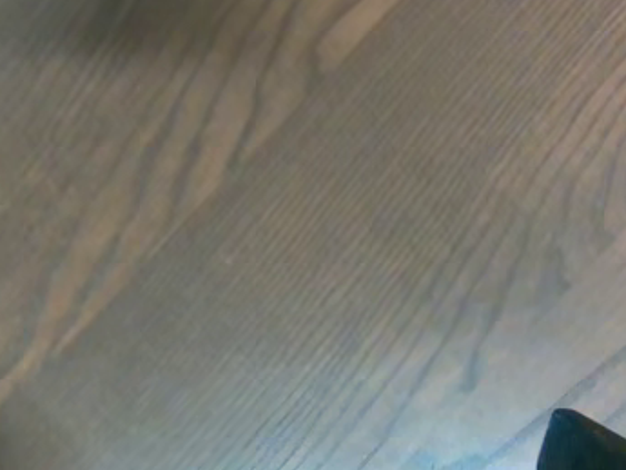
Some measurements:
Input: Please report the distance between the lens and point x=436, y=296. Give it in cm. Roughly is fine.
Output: About 33 centimeters
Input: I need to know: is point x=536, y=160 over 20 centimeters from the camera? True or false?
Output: True
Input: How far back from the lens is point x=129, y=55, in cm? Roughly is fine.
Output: About 33 centimeters
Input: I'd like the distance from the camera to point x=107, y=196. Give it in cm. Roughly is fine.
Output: About 33 centimeters
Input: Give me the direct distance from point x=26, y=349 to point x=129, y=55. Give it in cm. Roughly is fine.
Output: About 18 centimeters
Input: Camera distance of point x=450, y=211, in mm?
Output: About 338 millimeters
